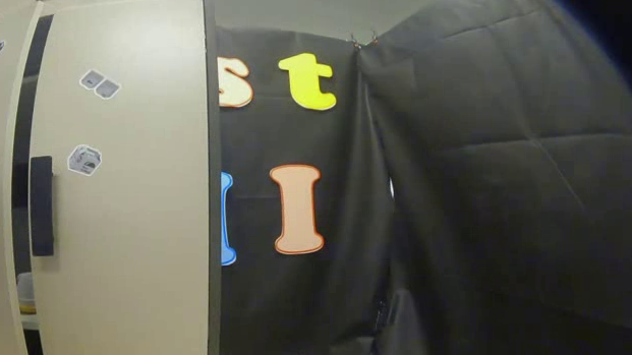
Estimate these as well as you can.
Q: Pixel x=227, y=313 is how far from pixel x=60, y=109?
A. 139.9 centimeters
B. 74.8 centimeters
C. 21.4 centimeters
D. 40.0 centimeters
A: B
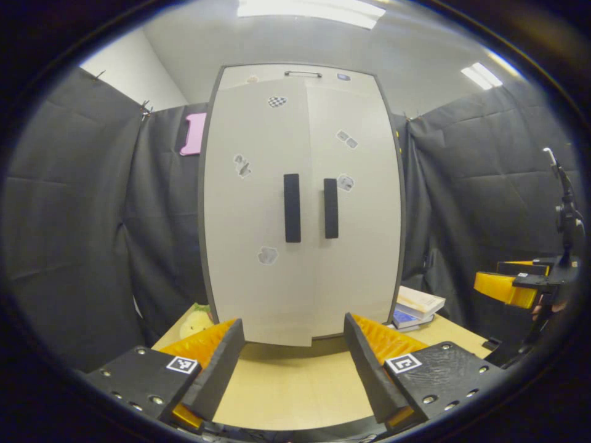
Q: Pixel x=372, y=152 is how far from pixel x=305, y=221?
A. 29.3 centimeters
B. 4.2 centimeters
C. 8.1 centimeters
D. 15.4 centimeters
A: A
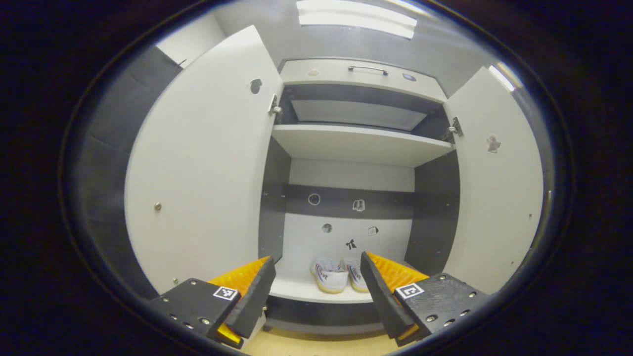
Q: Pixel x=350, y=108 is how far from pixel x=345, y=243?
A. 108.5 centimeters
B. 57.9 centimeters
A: B
